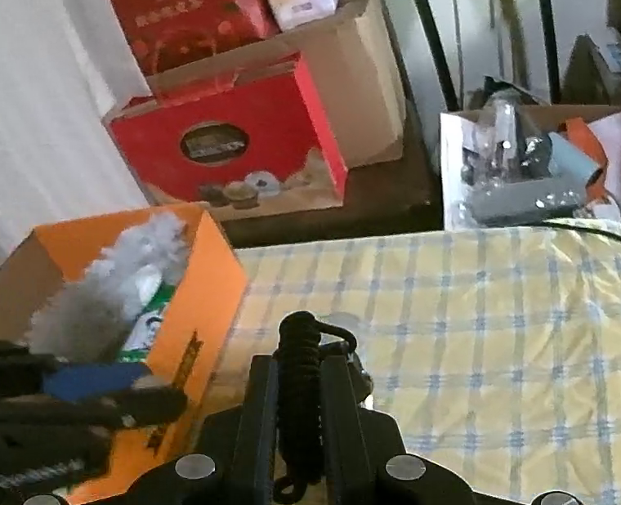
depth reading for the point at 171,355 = 0.330 m
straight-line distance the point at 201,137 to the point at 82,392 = 0.594 m
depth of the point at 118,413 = 0.191 m
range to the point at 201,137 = 0.747 m
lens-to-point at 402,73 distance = 1.027 m
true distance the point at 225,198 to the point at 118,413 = 0.659 m
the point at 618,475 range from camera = 0.237 m
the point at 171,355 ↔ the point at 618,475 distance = 0.300 m
